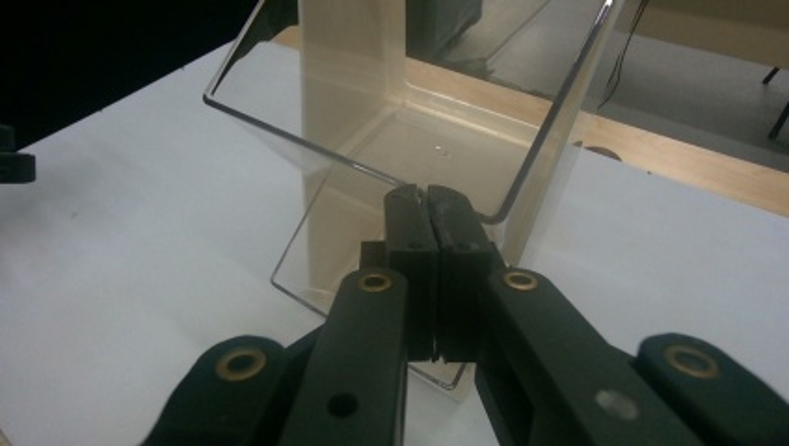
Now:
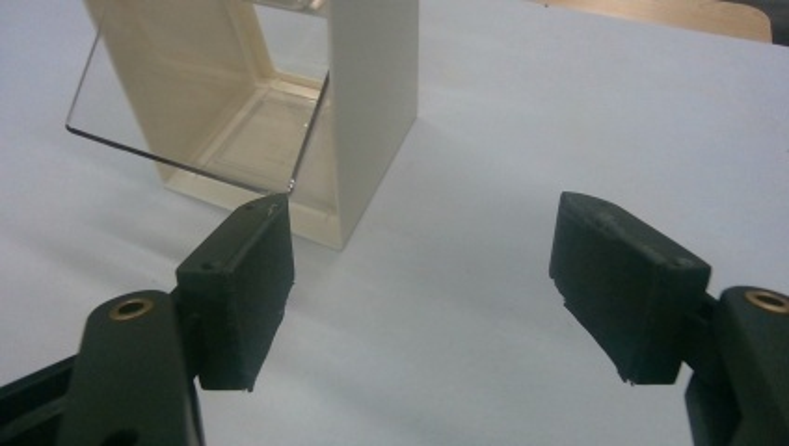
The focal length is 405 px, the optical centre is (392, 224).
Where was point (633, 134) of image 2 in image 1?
[734, 327]
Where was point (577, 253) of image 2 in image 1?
on the gripper
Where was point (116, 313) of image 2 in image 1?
on the gripper
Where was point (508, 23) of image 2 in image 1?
[613, 186]
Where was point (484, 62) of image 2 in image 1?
[590, 225]
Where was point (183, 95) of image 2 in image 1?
[340, 238]
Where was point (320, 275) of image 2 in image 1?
[440, 425]
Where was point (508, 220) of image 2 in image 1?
hidden
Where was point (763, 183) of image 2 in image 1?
out of view
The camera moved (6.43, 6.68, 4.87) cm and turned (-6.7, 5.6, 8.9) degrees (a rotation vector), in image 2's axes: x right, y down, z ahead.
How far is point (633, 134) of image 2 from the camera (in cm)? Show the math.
Same point in image 1: (734, 327)
Lens distortion: small
With the camera's turn undone = (734, 327) rotated by (6.7, -5.6, -8.9) degrees = (674, 226)
Shift in y = 226 - 134 = 92 px
Pixels from centre = 226 - 224 = 2 px
Depth = (focal length × move down - pixels from centre × move ahead) / shift = (405 × 6.68 - 2 × 4.87) / 92 = (2705.4 - 9.74) / 92 = 2695.66 / 92 = 29.3 cm
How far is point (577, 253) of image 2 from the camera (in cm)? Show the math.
Same point in image 1: it moves with the camera, so can't triangulate
Depth ≈ 9.0 cm
